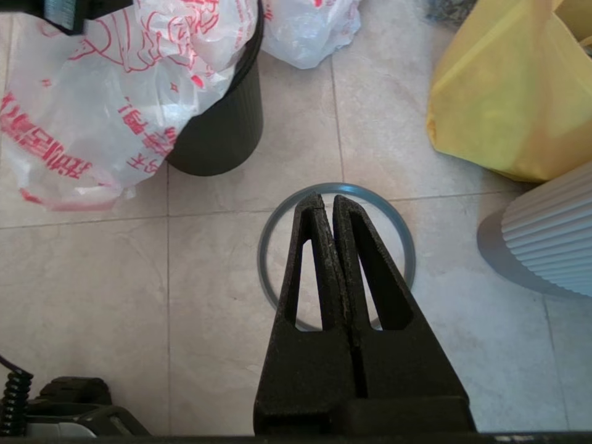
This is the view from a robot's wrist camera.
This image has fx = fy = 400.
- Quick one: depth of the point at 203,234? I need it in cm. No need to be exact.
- I'd say 67 cm.
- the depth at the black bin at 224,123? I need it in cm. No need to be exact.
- Its depth is about 51 cm.
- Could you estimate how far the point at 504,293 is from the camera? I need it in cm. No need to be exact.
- 64 cm from the camera.
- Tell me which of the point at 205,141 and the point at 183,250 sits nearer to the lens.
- The point at 205,141 is the nearer one.
